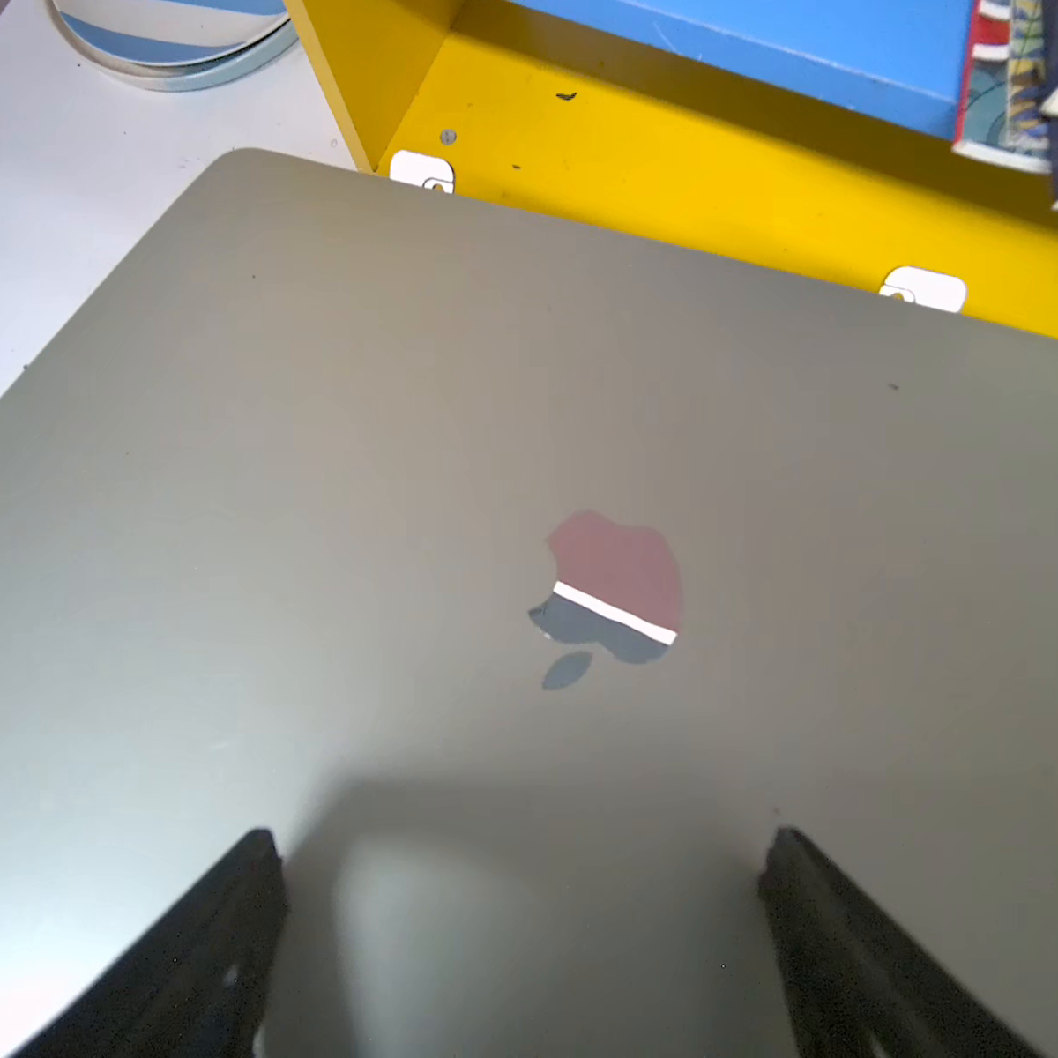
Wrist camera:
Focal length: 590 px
(1) will need to grip the apple logo, how wide is it
A: 2.6 cm
B: 1.4 cm
C: 4.7 cm
Solution: A
(2) I'd like the distance from the camera to the apple logo.
A: 23.9 cm
B: 48.4 cm
C: 11.8 cm
Solution: C
